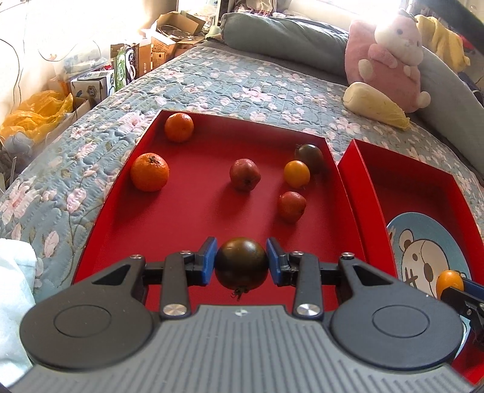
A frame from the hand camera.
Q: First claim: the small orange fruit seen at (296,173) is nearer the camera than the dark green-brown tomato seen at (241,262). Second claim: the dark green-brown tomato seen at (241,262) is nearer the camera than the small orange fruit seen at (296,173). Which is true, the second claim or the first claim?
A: the second claim
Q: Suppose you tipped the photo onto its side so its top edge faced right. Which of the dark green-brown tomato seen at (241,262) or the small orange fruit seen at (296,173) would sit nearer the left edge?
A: the dark green-brown tomato
